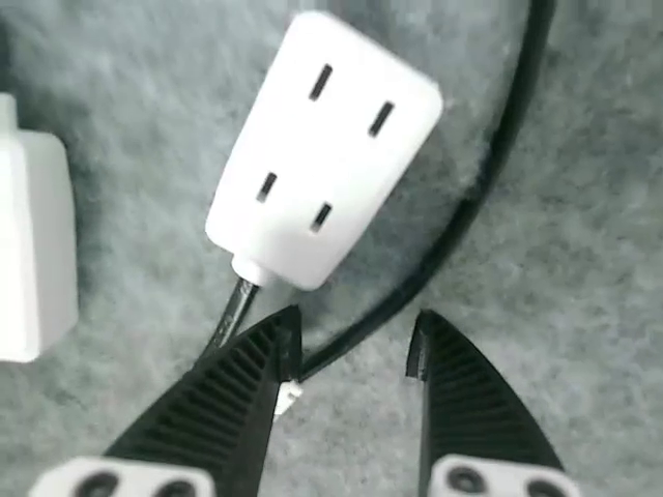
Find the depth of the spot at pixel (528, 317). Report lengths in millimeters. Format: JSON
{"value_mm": 119}
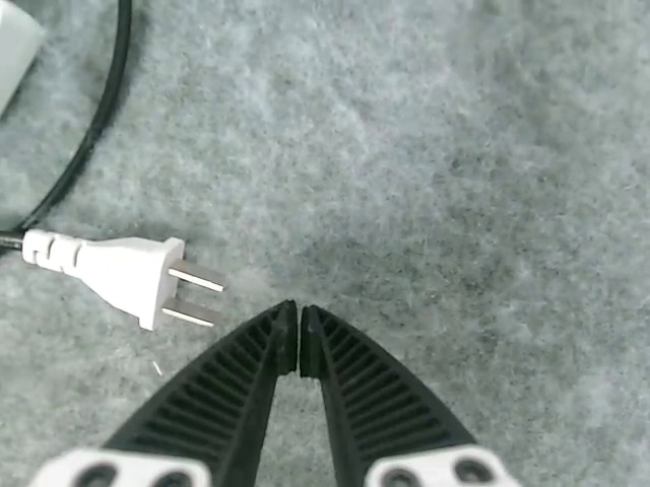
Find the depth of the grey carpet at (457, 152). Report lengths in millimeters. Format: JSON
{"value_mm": 138}
